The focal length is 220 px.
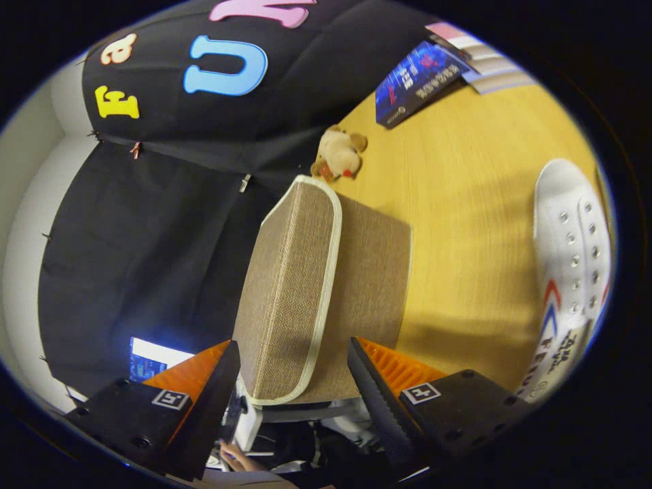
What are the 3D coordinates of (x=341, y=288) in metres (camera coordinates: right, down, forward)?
(0.017, 0.055, 0.239)

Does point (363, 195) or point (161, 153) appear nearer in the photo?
point (363, 195)

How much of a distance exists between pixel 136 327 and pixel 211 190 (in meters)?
0.939

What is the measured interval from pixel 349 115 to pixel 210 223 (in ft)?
2.871

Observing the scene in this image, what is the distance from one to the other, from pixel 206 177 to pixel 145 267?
25.85 inches

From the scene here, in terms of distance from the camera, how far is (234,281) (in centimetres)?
102.1

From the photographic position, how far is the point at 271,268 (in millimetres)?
226

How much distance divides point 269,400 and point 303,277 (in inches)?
6.18

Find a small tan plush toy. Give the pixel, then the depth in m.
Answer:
(339, 155), 0.502 m

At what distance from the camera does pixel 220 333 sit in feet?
3.050

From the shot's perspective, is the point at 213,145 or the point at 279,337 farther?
the point at 213,145

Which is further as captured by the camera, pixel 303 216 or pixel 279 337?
pixel 303 216

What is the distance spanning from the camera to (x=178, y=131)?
0.857 meters

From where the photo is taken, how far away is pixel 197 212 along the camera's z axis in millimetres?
1014

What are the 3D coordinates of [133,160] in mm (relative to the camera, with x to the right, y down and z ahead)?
(-1160, -634, 898)

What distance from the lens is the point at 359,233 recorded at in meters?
0.266

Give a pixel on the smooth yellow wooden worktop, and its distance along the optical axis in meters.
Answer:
(465, 204), 0.239 meters

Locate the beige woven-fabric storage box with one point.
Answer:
[322,285]

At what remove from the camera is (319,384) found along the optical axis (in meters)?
0.203

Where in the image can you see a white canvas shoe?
[570, 251]

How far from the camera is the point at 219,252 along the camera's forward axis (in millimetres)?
1021
